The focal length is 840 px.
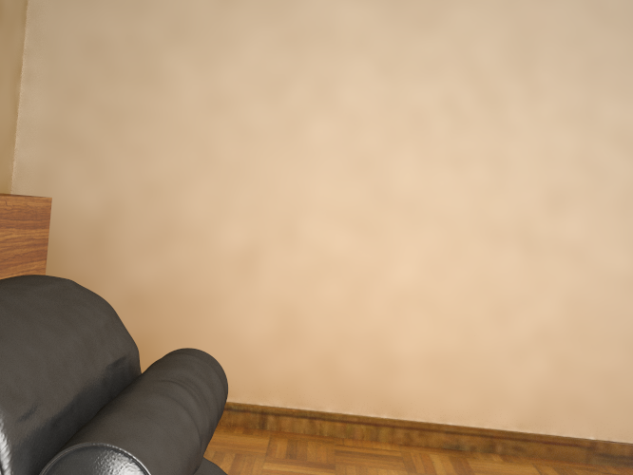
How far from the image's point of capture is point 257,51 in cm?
347

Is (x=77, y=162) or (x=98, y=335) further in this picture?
(x=77, y=162)

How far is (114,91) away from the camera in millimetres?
3481

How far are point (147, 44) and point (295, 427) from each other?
172cm

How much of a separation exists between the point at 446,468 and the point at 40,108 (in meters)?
2.19

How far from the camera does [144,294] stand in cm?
351

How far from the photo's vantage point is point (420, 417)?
139 inches

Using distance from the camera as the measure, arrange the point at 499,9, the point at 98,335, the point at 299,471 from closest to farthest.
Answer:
the point at 98,335 < the point at 299,471 < the point at 499,9

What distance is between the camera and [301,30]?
347cm

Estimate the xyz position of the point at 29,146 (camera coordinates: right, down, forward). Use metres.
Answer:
(-1.22, -0.39, 3.49)

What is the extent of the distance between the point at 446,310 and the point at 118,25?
71.6 inches

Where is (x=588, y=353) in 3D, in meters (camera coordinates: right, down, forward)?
(1.10, 0.47, 3.51)

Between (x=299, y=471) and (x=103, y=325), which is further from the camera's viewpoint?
(x=299, y=471)

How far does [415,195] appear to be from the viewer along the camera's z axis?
349 centimetres

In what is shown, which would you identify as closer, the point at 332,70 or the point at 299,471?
the point at 299,471

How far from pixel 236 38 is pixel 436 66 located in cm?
84

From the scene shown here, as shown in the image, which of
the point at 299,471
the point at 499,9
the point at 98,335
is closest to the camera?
the point at 98,335

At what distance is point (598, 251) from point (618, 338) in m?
0.36

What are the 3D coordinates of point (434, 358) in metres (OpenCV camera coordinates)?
(0.48, 0.49, 3.51)

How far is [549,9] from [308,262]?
4.71ft

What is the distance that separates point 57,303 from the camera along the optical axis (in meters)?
1.16

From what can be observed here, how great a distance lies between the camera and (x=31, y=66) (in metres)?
3.48

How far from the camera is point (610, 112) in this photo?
3472 millimetres
